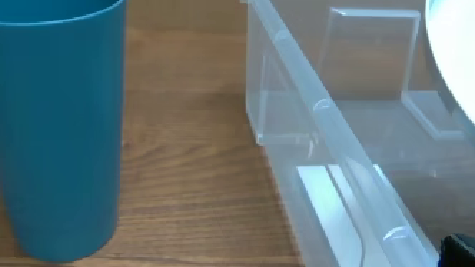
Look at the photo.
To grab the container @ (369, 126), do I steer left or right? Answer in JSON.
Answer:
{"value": "right"}
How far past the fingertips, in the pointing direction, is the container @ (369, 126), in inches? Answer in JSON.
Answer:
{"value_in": 12.0}
